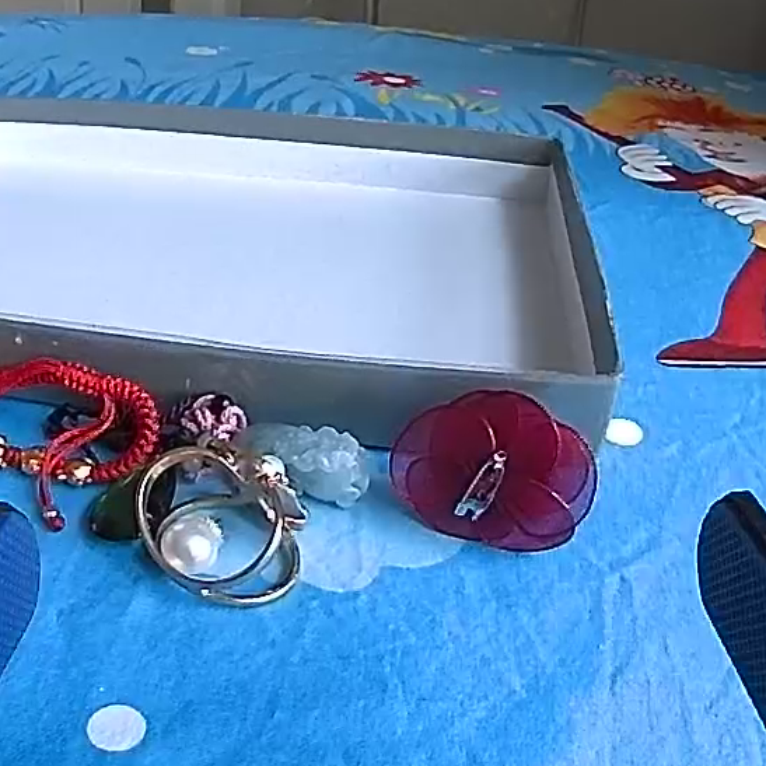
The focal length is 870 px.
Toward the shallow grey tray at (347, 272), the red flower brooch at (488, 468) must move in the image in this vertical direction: up.
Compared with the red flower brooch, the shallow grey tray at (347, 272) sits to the left in the photo.
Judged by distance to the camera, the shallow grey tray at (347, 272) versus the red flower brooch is farther.
